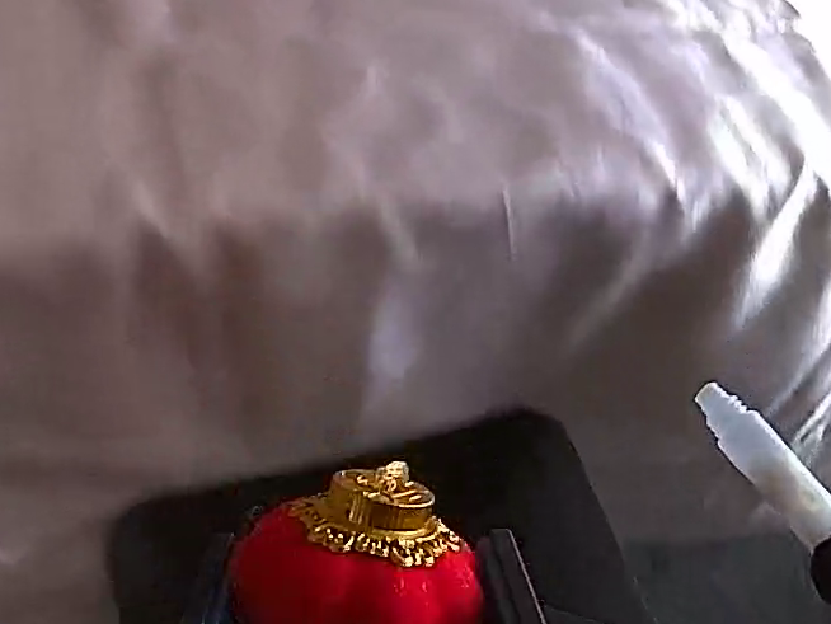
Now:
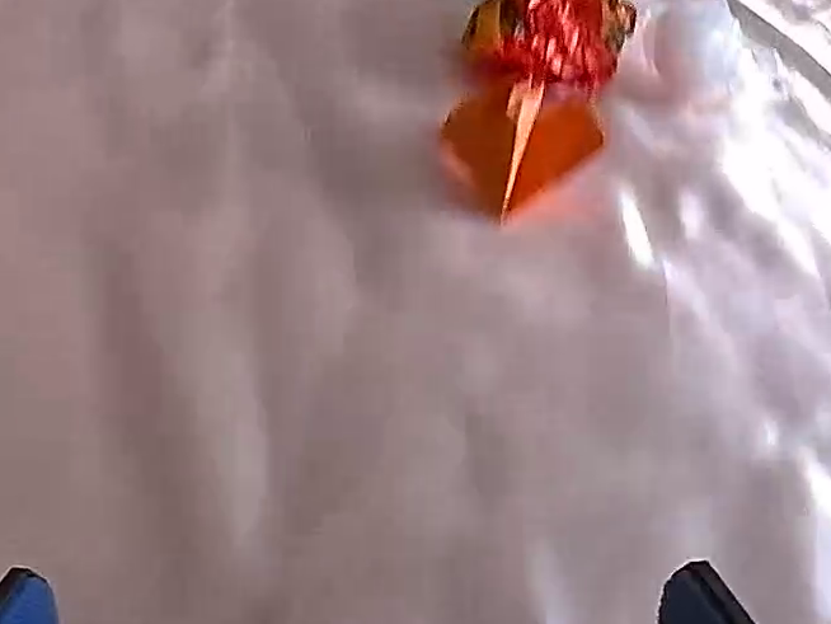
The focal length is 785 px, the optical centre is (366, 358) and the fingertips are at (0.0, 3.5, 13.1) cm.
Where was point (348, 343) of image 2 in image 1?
out of view
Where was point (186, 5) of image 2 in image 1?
out of view
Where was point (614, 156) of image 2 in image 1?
out of view
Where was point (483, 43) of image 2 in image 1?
out of view
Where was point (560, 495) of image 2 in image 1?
[381, 24]
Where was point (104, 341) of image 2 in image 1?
out of view
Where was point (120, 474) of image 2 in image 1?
[64, 14]
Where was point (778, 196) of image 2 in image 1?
out of view
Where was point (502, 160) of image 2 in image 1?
out of view
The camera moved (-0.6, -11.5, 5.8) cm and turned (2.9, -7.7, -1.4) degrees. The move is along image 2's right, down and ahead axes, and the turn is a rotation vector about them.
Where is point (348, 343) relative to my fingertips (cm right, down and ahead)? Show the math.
Same point in image 1: out of view, so can't triangulate
Estimated depth: about 18.0 cm
Right of the camera = (x - centre x) * depth / focal length = (348 - 366) * 18.0 / 785 = -0.4 cm
Down from the camera = (y - centre y) * depth / focal length = (343 - 358) * 18.0 / 785 = -0.3 cm
From the fingertips = (right, down, depth) - fingertips = (-0.4, -0.3, 18.0) - (0.0, 3.5, 13.1) = (-0.4, -3.8, 4.9) cm
Would the fingertips close on that exact spot? no
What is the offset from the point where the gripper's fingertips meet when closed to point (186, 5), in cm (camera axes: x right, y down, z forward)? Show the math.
Same point in image 1: out of view, so can't triangulate
Estimated depth: about 27.6 cm
Right of the camera: about -7.0 cm
Down from the camera: about -13.7 cm
From the fingertips = (right, down, depth) - fingertips = (-7.0, -13.7, 27.6) - (0.0, 3.5, 13.1) = (-7.0, -17.2, 14.5) cm
Would the fingertips close on that exact spot? no
